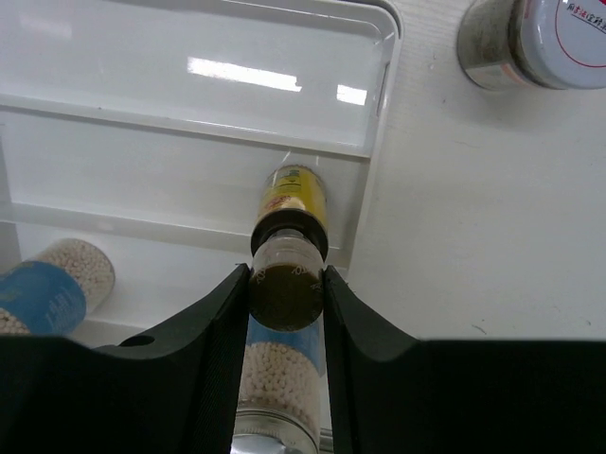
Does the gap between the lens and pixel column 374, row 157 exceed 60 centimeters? no
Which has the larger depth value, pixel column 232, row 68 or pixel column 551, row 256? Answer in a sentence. Pixel column 551, row 256 sits farther back.
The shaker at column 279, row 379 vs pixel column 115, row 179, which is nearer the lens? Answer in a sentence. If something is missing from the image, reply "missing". The shaker at column 279, row 379 is the nearer one.
